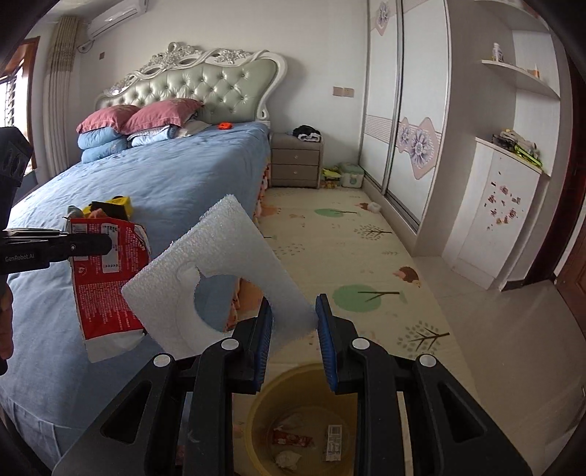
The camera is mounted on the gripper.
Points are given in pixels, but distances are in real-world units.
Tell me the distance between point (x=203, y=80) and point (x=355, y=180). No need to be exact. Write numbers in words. five feet
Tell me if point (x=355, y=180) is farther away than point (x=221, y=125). yep
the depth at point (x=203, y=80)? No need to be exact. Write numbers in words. five feet
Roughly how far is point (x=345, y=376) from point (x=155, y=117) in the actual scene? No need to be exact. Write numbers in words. six feet
